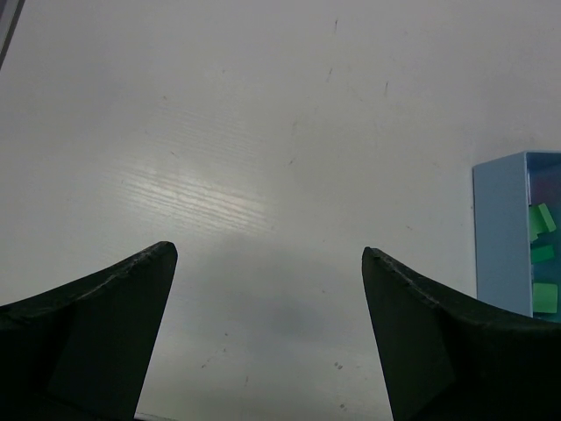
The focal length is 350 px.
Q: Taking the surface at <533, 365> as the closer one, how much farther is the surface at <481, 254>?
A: 313 mm
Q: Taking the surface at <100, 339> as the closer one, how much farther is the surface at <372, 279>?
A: 41 mm
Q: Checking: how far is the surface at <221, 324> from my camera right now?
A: 332 mm
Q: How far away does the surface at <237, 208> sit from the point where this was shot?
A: 341 mm
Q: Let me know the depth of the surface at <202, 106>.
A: 343 mm
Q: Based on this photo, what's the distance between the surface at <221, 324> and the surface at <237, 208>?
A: 114 mm
